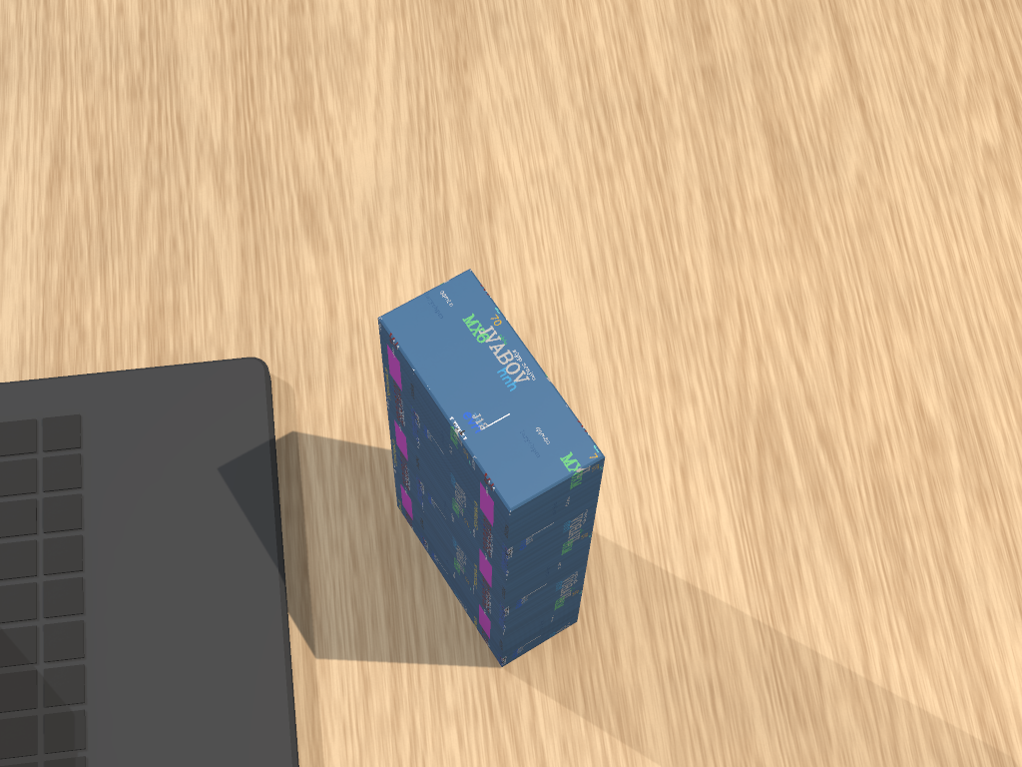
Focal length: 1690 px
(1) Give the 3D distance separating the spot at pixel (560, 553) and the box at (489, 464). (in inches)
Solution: Approximately 3.0 inches.
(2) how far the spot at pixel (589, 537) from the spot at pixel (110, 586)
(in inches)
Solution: They're about 8.4 inches apart.
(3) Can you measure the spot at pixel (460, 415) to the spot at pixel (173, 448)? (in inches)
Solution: roughly 8.4 inches
